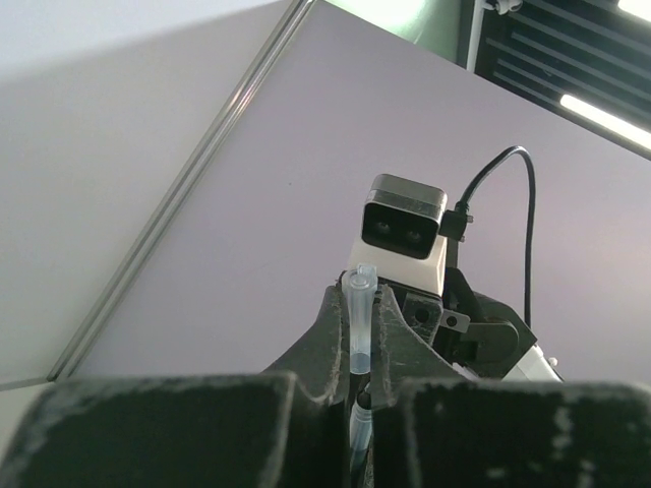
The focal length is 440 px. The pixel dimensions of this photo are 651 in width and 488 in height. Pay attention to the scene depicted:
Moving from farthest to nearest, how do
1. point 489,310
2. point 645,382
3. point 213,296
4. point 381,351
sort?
point 213,296, point 645,382, point 489,310, point 381,351

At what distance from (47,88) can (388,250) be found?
0.57 metres

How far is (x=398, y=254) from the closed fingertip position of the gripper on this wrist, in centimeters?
10.4

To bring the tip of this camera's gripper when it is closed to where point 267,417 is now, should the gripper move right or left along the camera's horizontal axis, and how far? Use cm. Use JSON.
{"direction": "left", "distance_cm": 1.8}

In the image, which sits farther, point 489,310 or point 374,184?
point 489,310

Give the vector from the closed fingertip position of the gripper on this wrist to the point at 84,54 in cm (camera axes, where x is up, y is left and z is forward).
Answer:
(27.6, 33.7, 47.5)

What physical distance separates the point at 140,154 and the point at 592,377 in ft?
2.88

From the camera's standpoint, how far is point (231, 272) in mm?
881

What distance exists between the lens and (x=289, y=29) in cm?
92.7

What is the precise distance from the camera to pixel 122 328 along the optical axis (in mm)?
910

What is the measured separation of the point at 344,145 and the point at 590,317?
558 millimetres

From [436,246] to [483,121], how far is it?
26.25 inches

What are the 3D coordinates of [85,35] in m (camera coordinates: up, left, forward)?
(0.278, 0.315, 0.610)

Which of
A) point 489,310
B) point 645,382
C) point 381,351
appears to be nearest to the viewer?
point 381,351

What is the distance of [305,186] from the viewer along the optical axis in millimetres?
878

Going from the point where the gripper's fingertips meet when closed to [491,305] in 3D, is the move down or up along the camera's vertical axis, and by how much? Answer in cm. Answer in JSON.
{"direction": "down", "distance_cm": 3.1}

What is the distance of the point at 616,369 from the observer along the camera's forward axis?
698 millimetres

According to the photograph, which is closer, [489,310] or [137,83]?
[489,310]

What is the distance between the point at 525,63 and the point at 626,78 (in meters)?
0.68

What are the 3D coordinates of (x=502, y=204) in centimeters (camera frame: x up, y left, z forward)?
(7.3, -33.2, 78.5)

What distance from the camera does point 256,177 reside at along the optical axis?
90.4 cm

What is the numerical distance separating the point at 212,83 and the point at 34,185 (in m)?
0.36

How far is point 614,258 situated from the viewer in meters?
0.73

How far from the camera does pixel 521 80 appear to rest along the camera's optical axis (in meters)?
3.03

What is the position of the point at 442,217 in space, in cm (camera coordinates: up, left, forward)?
(1.5, -6.4, 23.1)

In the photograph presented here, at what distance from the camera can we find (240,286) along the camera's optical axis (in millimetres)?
872
